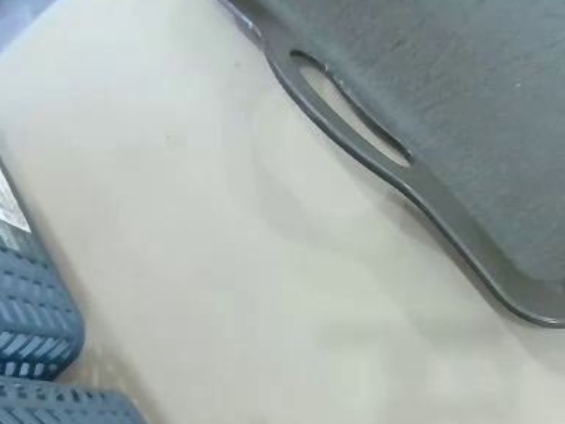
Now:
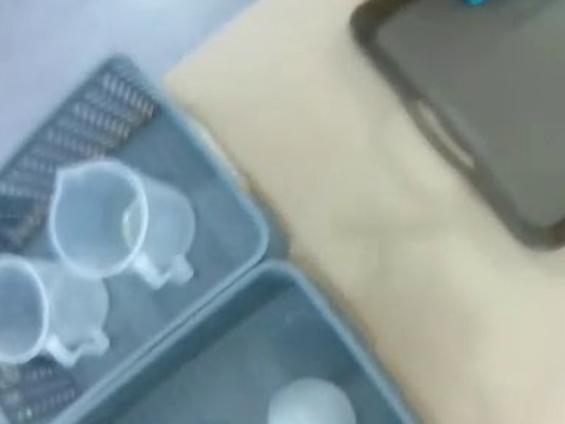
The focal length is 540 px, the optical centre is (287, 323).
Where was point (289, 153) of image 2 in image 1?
[96, 178]
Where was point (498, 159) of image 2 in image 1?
[458, 156]
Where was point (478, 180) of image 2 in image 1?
[419, 192]
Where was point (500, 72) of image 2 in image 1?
[453, 11]
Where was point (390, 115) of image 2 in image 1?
[258, 97]
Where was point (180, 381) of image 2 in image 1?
out of view
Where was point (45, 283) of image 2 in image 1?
out of view
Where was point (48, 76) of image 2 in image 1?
out of view
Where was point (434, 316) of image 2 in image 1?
out of view
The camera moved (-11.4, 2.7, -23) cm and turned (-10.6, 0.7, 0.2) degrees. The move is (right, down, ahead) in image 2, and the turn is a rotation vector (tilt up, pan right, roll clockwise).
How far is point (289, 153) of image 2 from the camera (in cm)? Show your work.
Match in image 1: (96, 178)
Lens distortion: too large to triangulate
Depth by eye ≈ 49.7 cm
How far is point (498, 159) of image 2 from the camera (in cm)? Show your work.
Match in image 1: (458, 156)
Lens distortion: too large to triangulate
Depth by eye ≈ 45.1 cm
